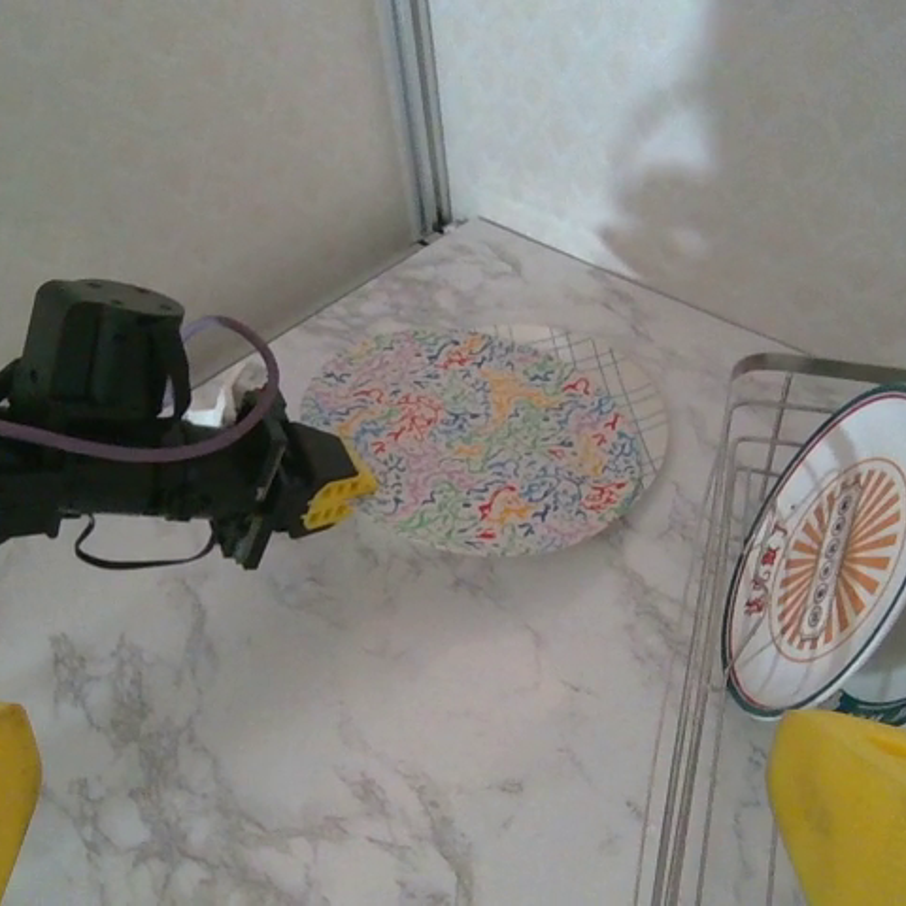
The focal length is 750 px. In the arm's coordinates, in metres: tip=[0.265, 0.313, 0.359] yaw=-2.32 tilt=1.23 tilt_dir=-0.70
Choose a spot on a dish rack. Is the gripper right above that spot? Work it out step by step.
Dish rack: pixel (721, 567)
Where the gripper would land: below the picture
Gap right in the picture ≈ 0.164 m
Gap up in the picture ≈ 0.260 m
Picture right, in the arm's axes = (cos(yaw), sin(yaw)) = (cos(-2.32), sin(-2.32)) = (-0.681, -0.732)
Picture up, in the arm's axes = (-sin(yaw), cos(yaw)) = (0.732, -0.681)
Move = gap right * picture right + gap up * picture up = 0.164 * (-0.681, -0.732) + 0.260 * (0.732, -0.681) = (0.079, -0.297) m
Goal = tip + move = (0.265, 0.313) + (0.079, -0.297) = (0.344, 0.016) m
Distance to move = sqrt(0.079^2 + (-0.297)^2) = 0.307 m
Lined up (within 0.02 m)? 0.307 >= 0.02, so no
